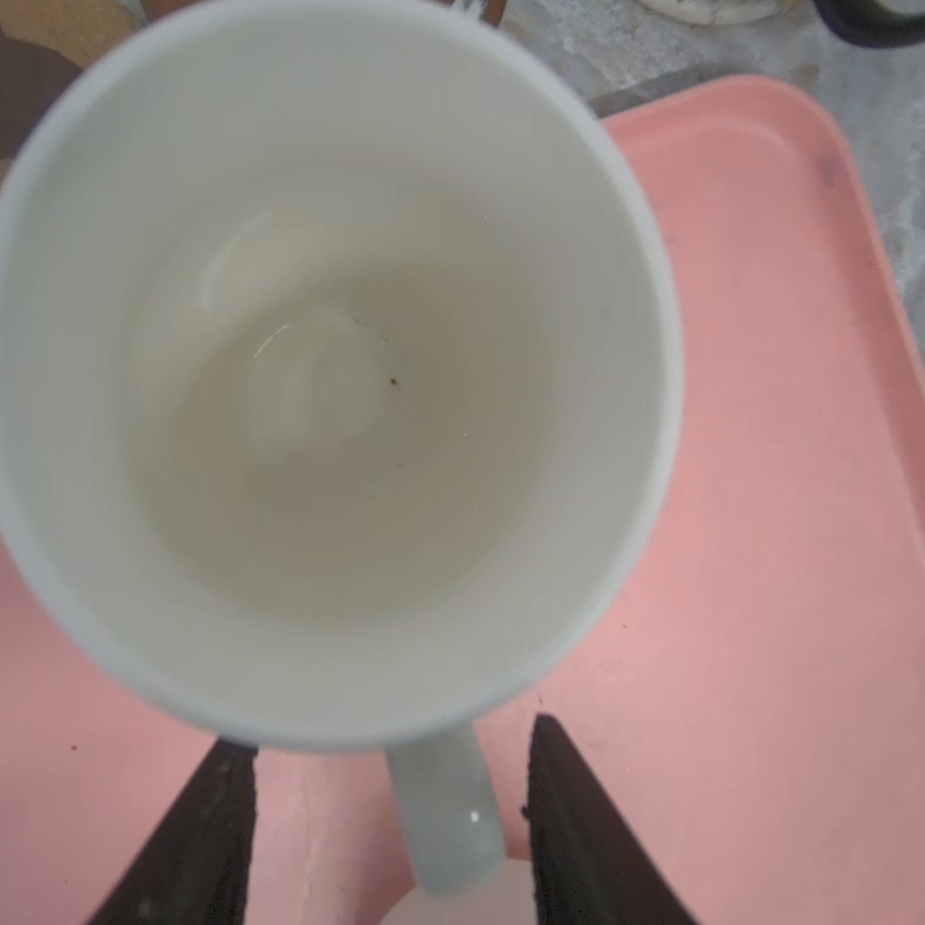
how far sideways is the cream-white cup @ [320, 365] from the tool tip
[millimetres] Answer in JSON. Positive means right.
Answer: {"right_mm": -17}
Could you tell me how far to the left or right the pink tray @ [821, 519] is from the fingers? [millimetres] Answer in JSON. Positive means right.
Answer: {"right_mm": 134}
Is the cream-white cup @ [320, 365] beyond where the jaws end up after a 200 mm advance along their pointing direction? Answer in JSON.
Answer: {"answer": false}
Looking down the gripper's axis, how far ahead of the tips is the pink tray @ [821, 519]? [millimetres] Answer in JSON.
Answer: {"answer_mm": 82}
